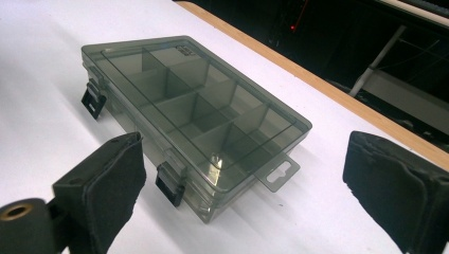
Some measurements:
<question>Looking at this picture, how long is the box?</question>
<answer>about 0.216 m</answer>
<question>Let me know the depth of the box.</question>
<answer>about 0.238 m</answer>
